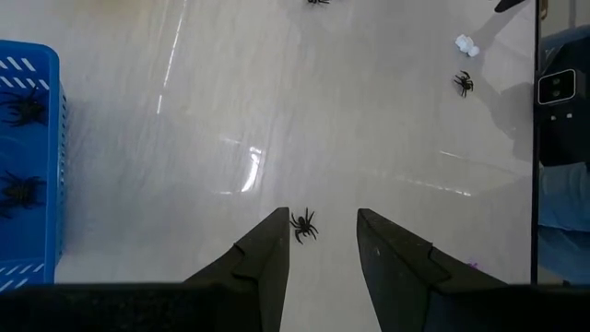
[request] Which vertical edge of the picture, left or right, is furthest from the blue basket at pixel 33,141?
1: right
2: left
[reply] 1
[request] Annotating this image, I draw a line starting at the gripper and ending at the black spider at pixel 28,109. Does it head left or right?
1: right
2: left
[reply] 2
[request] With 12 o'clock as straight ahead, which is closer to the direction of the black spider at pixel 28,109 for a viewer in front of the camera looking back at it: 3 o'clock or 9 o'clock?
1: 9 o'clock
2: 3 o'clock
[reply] 2
